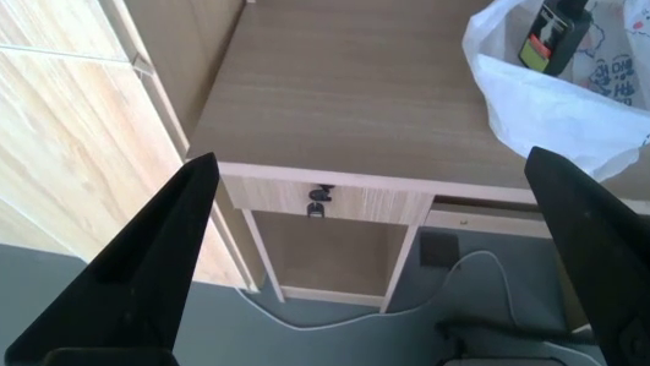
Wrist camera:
Looking at the spot at pixel 110,192 and the spot at pixel 435,301, the one further back is the spot at pixel 435,301.
For the spot at pixel 190,336 versus the spot at pixel 277,10, closer to the camera is the spot at pixel 277,10.
The straight-line distance between the spot at pixel 355,66 and the spot at pixel 277,10 is 185 millimeters.
As far as I can tell, the spot at pixel 355,66 is 599 millimeters from the camera.
The picture puts the spot at pixel 465,301 at a depth of 1111 millimeters.
